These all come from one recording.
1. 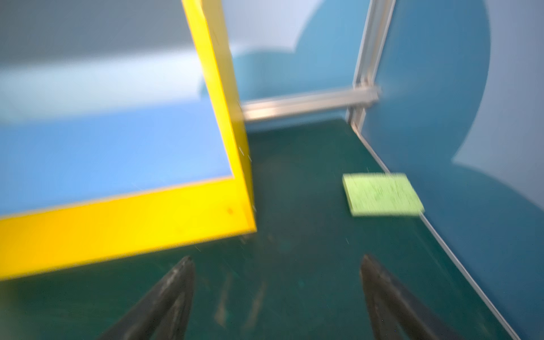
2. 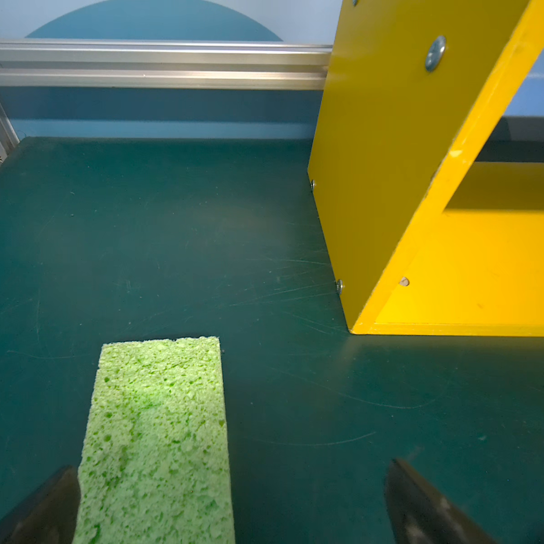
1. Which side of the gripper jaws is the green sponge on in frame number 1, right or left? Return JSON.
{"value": "right"}
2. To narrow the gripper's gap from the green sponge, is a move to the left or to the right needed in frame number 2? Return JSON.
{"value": "left"}
